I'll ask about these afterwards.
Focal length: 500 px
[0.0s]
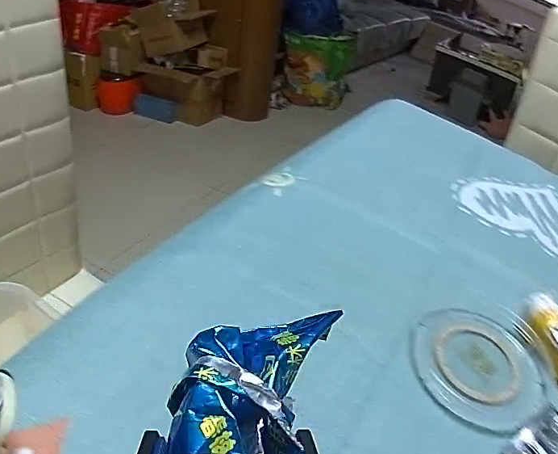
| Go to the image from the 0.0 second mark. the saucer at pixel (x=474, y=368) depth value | 9.8 inches |
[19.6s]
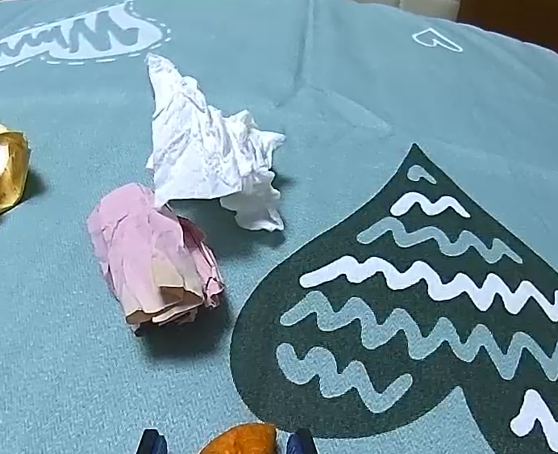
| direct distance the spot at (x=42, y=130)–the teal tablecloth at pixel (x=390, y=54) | 9.2 inches |
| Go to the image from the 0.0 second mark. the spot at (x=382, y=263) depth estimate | 12.2 inches |
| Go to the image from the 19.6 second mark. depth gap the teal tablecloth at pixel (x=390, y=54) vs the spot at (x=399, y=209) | 5.3 inches |
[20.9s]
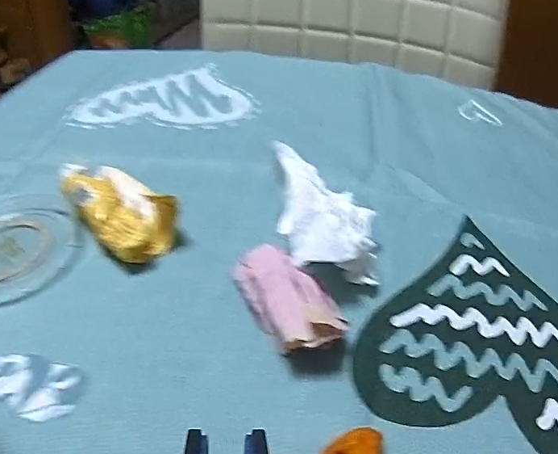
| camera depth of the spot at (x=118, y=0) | 95.8 inches |
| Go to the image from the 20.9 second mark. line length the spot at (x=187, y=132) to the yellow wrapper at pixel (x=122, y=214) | 5.3 inches |
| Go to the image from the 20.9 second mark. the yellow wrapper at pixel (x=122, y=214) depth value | 10.1 inches |
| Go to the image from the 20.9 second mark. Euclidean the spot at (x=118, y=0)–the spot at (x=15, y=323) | 105.2 inches |
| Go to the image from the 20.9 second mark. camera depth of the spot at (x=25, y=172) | 13.0 inches |
